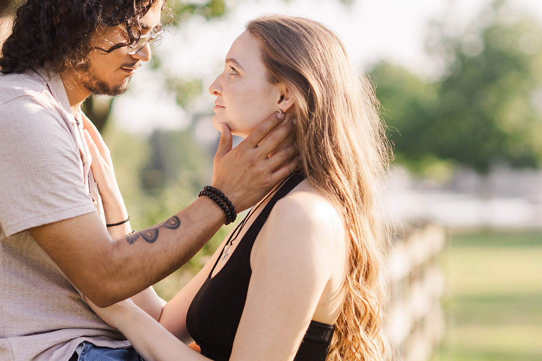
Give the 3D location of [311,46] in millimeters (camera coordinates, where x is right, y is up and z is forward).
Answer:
(144, 474, 2300)

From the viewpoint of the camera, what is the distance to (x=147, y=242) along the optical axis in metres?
1.84

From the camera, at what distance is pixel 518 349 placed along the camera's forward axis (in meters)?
9.44

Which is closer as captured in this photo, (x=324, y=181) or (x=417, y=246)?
(x=324, y=181)

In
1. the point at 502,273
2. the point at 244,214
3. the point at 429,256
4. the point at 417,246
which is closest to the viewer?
the point at 244,214

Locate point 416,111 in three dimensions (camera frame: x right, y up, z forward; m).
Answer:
(9.49, 4.48, 42.41)

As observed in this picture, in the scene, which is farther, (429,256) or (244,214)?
(429,256)

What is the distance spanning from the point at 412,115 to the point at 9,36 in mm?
41645

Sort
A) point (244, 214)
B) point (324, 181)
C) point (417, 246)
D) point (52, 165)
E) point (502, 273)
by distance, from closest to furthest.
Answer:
point (52, 165)
point (324, 181)
point (244, 214)
point (417, 246)
point (502, 273)

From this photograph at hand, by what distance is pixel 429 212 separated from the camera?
1554 inches

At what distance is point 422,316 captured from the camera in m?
7.84

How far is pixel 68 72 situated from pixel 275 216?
2.80ft

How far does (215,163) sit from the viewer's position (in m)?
2.19

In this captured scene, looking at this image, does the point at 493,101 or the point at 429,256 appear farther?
the point at 493,101

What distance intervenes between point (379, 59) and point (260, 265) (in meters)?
51.3

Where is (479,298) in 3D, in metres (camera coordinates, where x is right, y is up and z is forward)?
(4.48, -2.54, 13.89)

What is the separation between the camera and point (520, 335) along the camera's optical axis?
34.3 ft

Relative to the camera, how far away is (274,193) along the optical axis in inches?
87.1

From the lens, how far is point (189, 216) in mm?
1966

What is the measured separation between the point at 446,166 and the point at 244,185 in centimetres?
4506

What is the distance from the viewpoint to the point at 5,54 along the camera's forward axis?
2.13 metres

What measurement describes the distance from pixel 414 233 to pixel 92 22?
6.10 metres

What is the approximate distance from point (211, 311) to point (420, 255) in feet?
19.2
